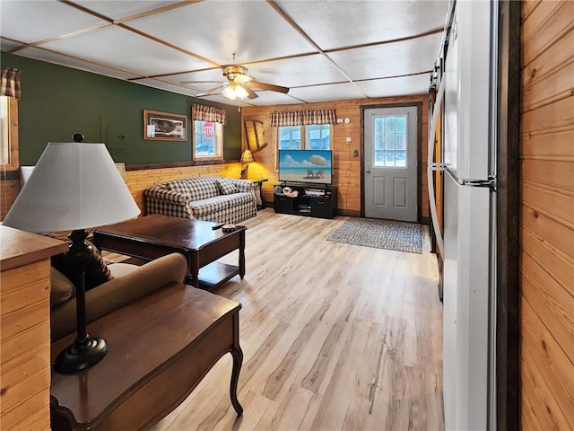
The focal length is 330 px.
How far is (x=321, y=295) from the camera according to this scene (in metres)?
3.00

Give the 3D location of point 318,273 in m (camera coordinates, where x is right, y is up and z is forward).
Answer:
(0.35, -0.63, 3.56)

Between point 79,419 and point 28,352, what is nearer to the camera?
point 28,352

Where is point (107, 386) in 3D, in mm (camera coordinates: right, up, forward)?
(-546, -519, 992)

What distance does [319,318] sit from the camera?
8.52 feet

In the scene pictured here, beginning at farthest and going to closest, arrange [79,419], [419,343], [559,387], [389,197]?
1. [389,197]
2. [419,343]
3. [79,419]
4. [559,387]

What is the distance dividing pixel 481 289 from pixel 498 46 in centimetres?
63

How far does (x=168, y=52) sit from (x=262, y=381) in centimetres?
324

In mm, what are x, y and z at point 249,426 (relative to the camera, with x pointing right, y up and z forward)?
(-178, -1013, 1566)

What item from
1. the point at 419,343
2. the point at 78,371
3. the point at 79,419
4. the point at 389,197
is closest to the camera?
the point at 79,419

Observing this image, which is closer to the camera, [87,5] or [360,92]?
[87,5]

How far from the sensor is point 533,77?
0.70 m

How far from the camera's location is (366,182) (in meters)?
6.37

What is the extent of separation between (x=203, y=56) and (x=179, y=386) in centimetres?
330

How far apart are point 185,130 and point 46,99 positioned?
2347mm

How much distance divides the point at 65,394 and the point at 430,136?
5.73 ft

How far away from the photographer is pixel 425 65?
384 cm

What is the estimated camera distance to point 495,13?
0.83 metres

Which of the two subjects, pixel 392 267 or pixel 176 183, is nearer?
pixel 392 267

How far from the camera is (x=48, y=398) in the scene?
2.36 ft

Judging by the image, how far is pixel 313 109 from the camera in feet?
21.9

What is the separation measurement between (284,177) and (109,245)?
14.2ft

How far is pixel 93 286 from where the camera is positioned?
60.7 inches
